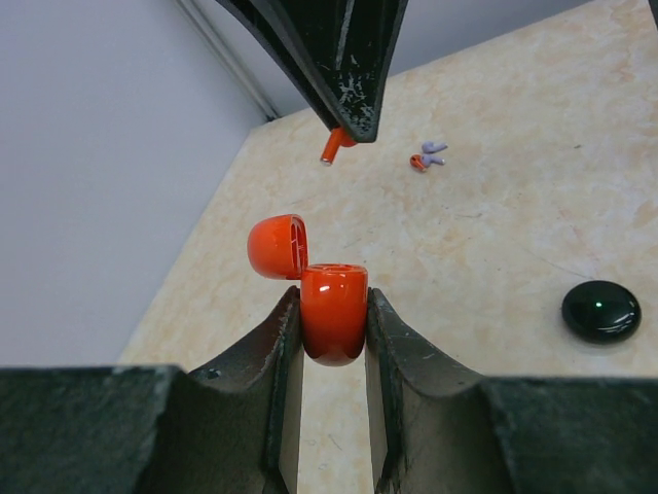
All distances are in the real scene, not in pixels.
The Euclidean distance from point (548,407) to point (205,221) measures 29.7 inches.
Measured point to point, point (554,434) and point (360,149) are 23.8 inches apart.
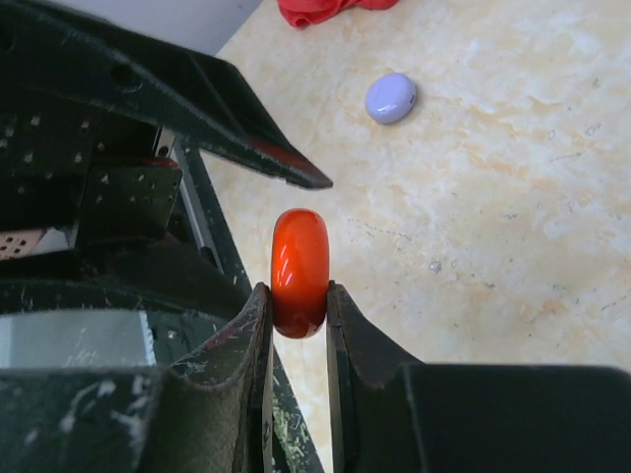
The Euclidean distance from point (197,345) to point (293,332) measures 14.6 inches.
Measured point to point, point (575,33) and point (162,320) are 19.4 inches apart.
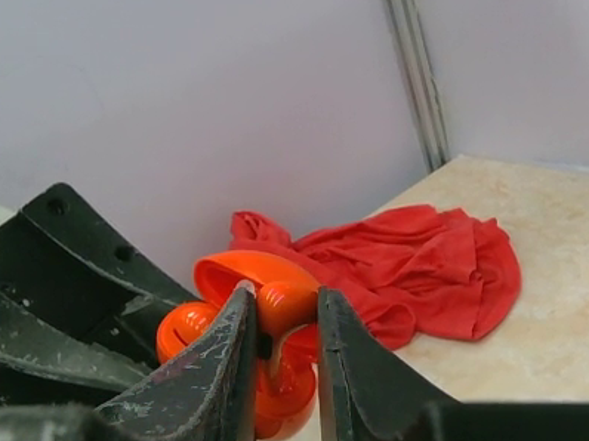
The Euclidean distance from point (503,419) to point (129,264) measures 7.5 inches.
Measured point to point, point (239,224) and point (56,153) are 9.0 inches apart.
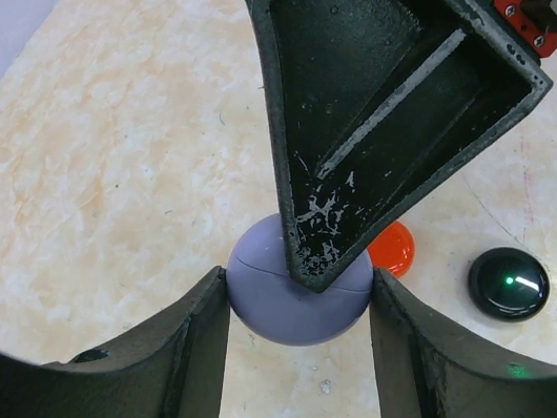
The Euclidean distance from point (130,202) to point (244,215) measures 4.8 inches.
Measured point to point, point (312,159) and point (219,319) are 2.2 inches apart.
